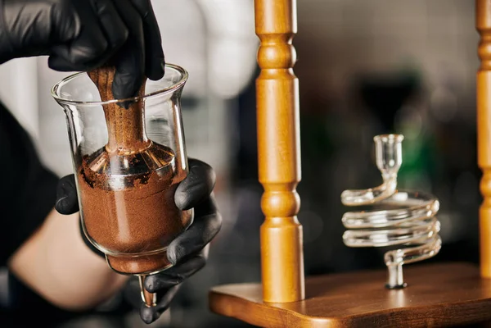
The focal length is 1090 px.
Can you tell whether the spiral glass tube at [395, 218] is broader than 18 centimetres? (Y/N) N
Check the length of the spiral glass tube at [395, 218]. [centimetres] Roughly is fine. 13 centimetres
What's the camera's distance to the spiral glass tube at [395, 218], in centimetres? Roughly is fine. 90 centimetres
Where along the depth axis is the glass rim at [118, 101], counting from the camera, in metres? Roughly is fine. 0.76 metres
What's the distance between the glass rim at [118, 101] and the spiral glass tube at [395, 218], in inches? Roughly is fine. 11 inches
